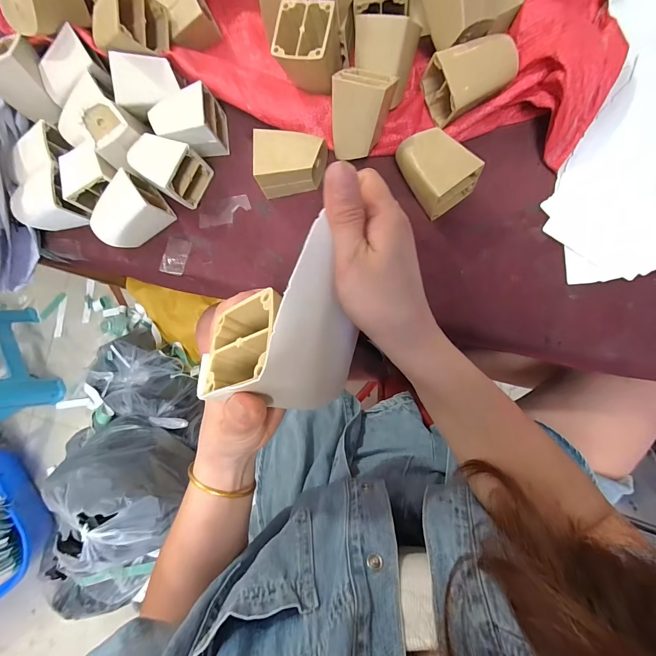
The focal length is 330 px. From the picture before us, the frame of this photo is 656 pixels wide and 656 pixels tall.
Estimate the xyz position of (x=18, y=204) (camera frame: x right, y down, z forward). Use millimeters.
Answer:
(-382, -152, 410)

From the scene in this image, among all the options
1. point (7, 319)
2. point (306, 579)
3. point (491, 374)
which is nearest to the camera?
point (306, 579)

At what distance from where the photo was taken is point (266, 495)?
0.434 m

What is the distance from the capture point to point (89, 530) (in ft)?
2.329

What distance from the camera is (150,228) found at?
1.332 feet

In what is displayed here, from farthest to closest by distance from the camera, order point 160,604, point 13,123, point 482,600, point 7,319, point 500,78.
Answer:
1. point 7,319
2. point 13,123
3. point 500,78
4. point 160,604
5. point 482,600

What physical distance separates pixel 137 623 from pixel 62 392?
1287 millimetres

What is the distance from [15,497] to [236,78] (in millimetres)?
1415

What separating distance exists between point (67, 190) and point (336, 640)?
50.6cm

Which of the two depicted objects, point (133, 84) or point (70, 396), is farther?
point (70, 396)

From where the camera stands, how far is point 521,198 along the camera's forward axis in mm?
362

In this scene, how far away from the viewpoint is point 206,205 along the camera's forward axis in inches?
16.72

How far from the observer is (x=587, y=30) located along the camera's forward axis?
0.303 metres

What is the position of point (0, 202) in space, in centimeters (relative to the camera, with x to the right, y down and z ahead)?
(-39.9, -15.4, 40.5)

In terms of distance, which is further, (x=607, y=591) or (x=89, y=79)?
(x=89, y=79)

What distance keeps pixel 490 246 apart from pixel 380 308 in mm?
236

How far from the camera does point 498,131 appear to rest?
37.4cm

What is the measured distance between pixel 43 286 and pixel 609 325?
63.26 inches

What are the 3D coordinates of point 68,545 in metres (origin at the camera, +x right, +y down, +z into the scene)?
(-0.601, 0.503, 0.768)

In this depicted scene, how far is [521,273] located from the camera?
0.361 m

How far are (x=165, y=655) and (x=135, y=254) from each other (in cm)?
40.4

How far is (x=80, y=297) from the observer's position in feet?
4.002

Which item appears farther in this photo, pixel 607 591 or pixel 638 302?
pixel 638 302
